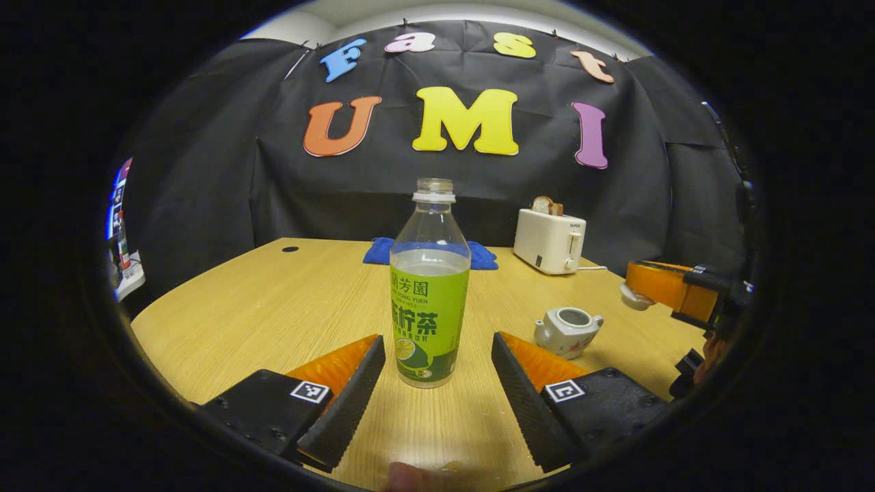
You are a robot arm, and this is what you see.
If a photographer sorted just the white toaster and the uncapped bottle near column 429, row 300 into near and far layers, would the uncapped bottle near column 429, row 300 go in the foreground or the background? the foreground
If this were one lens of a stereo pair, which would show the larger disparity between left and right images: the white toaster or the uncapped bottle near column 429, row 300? the uncapped bottle
